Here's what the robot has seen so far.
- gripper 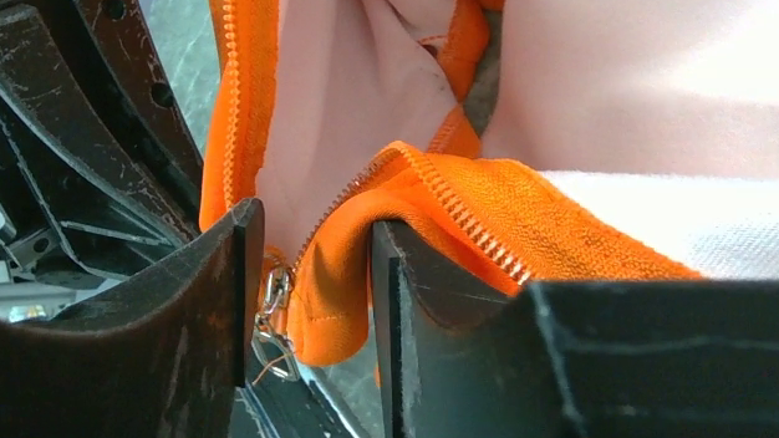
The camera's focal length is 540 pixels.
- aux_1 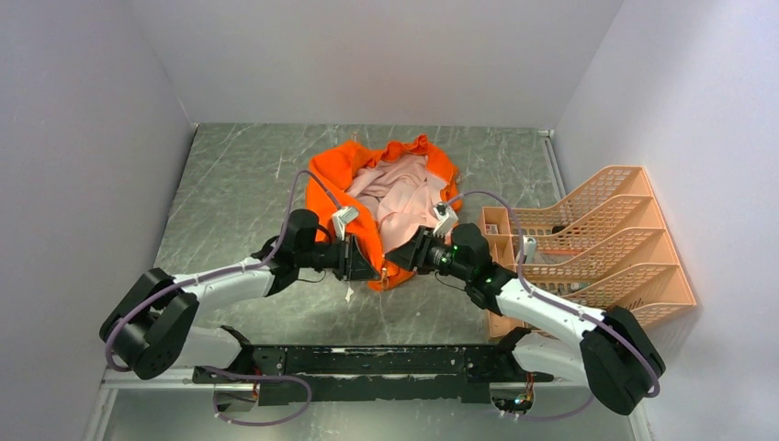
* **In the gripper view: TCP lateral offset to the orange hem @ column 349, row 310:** Right: 0.3 inches
